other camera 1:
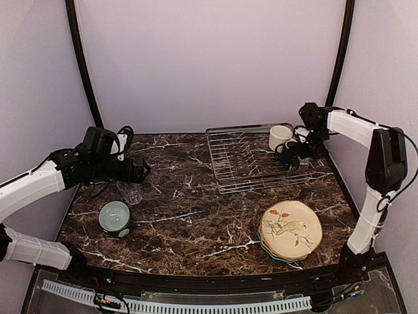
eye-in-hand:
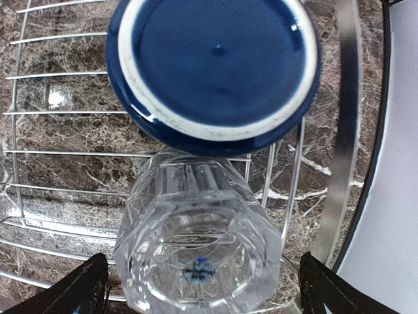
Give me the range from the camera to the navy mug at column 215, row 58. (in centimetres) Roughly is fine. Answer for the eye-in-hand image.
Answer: ~7 centimeters
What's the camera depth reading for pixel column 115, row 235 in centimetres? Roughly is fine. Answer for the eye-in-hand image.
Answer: ~19 centimeters
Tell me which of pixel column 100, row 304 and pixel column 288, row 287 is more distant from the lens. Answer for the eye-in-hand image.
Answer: Pixel column 288, row 287
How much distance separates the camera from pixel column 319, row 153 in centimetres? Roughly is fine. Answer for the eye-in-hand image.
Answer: ~20 centimeters
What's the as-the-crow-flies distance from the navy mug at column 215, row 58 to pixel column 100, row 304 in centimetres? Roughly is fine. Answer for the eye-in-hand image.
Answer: ~11 centimeters
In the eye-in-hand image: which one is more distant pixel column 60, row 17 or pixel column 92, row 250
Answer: Pixel column 92, row 250
